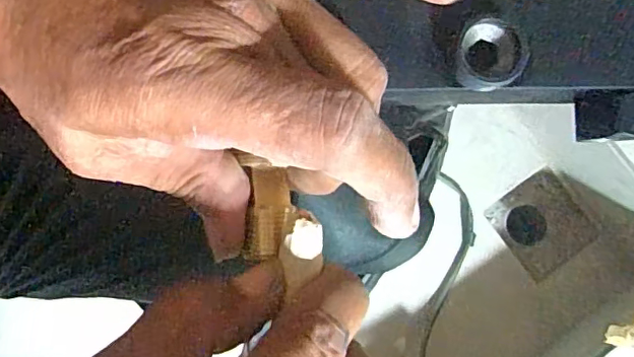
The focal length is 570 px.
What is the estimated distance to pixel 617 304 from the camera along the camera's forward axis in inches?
24.05

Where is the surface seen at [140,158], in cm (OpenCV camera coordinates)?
(-5.7, -0.6, 18.3)

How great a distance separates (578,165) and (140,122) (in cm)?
60.0

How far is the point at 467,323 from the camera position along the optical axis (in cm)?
60.5

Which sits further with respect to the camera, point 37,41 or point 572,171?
point 572,171

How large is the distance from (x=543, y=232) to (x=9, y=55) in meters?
0.61

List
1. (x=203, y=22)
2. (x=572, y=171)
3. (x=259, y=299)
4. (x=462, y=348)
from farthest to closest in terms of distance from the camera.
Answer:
(x=572, y=171) → (x=462, y=348) → (x=259, y=299) → (x=203, y=22)

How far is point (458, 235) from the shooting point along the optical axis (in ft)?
2.12

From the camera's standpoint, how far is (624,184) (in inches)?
23.68

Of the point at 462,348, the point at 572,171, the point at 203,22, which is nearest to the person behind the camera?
the point at 203,22

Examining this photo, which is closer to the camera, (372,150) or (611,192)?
(372,150)

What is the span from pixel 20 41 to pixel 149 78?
4.7cm

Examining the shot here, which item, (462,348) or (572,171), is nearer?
(462,348)

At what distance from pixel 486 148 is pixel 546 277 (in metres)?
0.16

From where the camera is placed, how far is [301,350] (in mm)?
160

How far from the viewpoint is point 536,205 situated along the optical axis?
2.193 feet

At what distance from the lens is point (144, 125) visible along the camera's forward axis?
146 millimetres

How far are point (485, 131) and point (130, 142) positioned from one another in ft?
1.85

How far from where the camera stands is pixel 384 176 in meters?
0.15

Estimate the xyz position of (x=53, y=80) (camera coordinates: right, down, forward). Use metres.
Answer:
(-0.070, -0.026, 0.152)

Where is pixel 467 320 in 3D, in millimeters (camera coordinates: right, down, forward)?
(161, 152, 606)

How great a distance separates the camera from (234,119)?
142 mm
